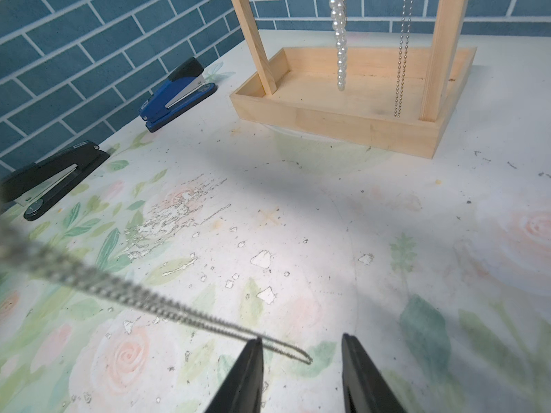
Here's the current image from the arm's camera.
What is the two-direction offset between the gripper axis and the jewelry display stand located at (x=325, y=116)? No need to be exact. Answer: right: 0.04 m; up: 0.06 m
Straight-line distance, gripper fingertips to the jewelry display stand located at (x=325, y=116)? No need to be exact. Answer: ~0.26 m
